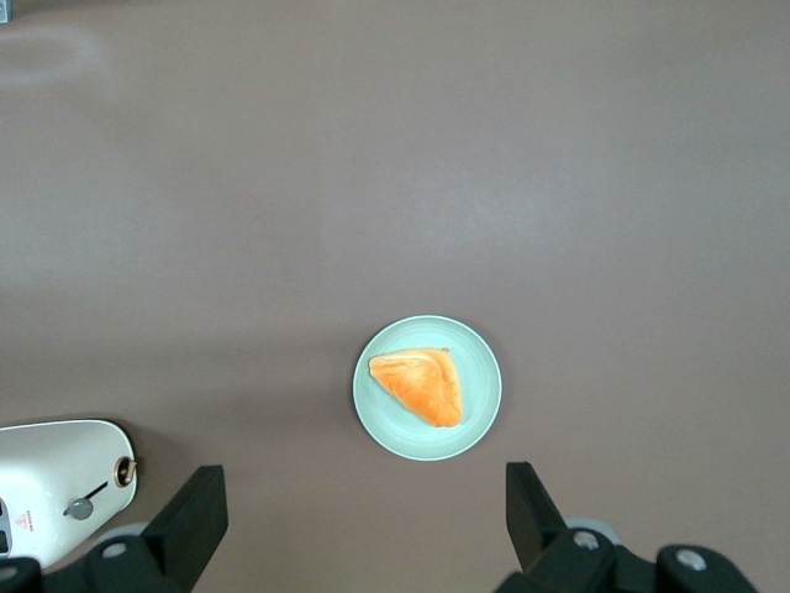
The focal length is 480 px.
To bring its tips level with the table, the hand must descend 49.7cm.
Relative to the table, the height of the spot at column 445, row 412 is 3.3cm.
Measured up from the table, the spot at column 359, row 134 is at 0.0cm.
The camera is 64.8cm above the table.
